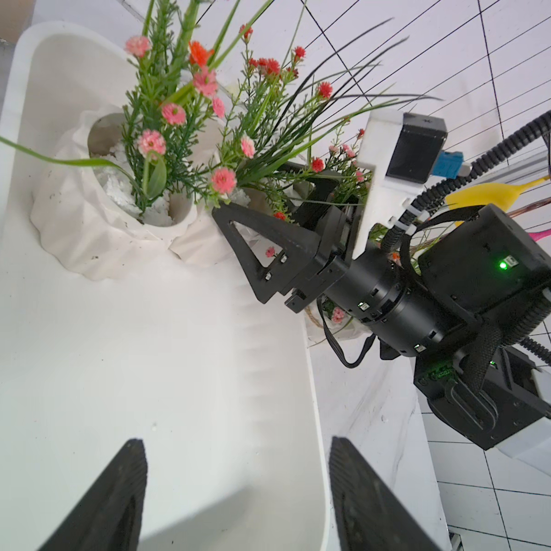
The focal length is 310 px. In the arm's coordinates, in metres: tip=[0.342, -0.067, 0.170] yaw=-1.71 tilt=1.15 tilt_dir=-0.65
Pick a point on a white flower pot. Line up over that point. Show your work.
White flower pot: at (92, 236)
Going straight down, the gripper lands at: (53, 445)
Gap right in the picture ≈ -0.022 m (as if seen from straight overhead; perspective puts the point's pixel right of the landing spot)
Gap up in the picture ≈ 0.103 m
Picture right, in the arm's axes = (cos(yaw), sin(yaw)) = (cos(-1.71), sin(-1.71)) = (-0.139, -0.990)
Picture up, in the arm's axes = (-sin(yaw), cos(yaw)) = (0.990, -0.139)
Move = gap right * picture right + gap up * picture up = -0.022 * (-0.139, -0.990) + 0.103 * (0.990, -0.139) = (0.105, 0.007) m
Target = tip + move = (0.342, -0.067) + (0.105, 0.007) = (0.447, -0.060) m
Length of the move = sqrt(0.105^2 + 0.007^2) = 0.105 m
Lined up already (within 0.02 m)? 0.105 >= 0.02, so no
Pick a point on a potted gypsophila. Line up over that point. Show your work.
Potted gypsophila: at (114, 207)
Going straight down, the gripper lands at: (53, 445)
Gap right in the picture ≈ -0.022 m (as if seen from straight overhead; perspective puts the point's pixel right of the landing spot)
Gap up in the picture ≈ 0.109 m
Picture right, in the arm's axes = (cos(yaw), sin(yaw)) = (cos(-1.71), sin(-1.71)) = (-0.139, -0.990)
Picture up, in the arm's axes = (-sin(yaw), cos(yaw)) = (0.990, -0.139)
Move = gap right * picture right + gap up * picture up = -0.022 * (-0.139, -0.990) + 0.109 * (0.990, -0.139) = (0.111, 0.007) m
Target = tip + move = (0.342, -0.067) + (0.111, 0.007) = (0.453, -0.060) m
Length of the move = sqrt(0.111^2 + 0.007^2) = 0.111 m
Lined up already (within 0.02 m)? 0.111 >= 0.02, so no
